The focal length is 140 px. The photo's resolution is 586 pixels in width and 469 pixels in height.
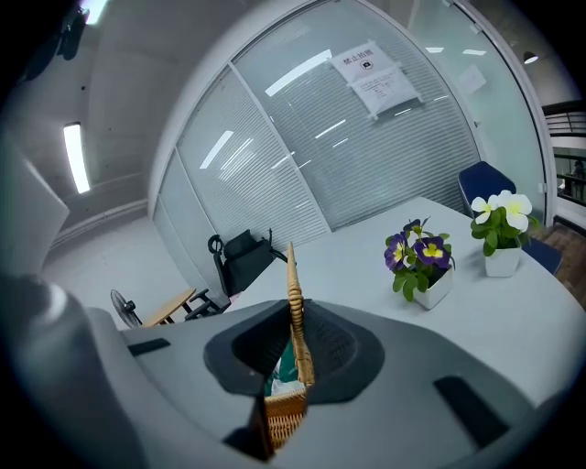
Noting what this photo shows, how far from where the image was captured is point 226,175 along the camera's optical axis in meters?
1.033

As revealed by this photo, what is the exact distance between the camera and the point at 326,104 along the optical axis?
0.618 metres

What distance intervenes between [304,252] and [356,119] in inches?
31.98

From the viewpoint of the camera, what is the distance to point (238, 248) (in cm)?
110.7

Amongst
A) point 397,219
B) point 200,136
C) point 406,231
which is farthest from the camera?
point 200,136

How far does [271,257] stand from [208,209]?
0.874 metres

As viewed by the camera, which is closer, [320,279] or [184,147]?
[320,279]

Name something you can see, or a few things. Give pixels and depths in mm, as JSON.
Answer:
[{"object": "lid", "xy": [293, 292], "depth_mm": 108}]

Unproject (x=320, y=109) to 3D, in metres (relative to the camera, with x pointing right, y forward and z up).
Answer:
(0.145, 0.641, 0.715)

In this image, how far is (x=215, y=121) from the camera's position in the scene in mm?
888

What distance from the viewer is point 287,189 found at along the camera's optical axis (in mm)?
887

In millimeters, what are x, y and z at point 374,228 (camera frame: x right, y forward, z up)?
(359, 580, 17)

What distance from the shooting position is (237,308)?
1.775 feet

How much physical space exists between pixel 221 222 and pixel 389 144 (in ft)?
4.762

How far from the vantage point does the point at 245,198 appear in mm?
1039

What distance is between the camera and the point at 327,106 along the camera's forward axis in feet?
2.040

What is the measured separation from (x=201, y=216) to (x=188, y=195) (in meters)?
0.333

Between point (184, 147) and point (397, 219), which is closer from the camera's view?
point (397, 219)
